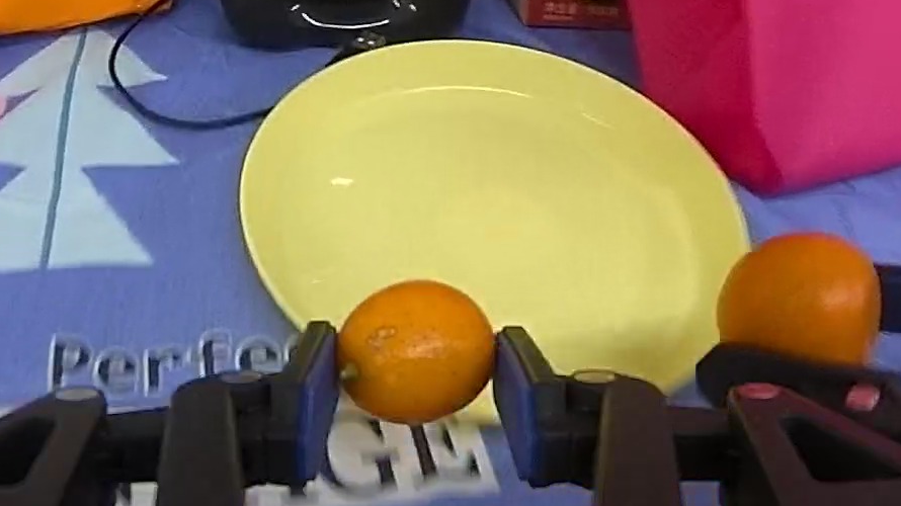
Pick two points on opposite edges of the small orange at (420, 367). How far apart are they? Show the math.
Actual span ≈ 2.8 cm
Edge pixels: (399, 282), (434, 420)
Apparent span = √((434 - 399)² + (420 - 282)²) = 142 px
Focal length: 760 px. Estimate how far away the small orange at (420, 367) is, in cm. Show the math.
Depth = focal length · actual span / apparent span = 760 · 2.8 / 142 = 15.0 cm
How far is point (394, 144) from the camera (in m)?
0.302
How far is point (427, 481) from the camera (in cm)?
20.1
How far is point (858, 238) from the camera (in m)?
0.294
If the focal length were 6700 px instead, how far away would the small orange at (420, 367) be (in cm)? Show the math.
Depth = focal length · actual span / apparent span = 6700 · 2.8 / 142 = 132.1 cm
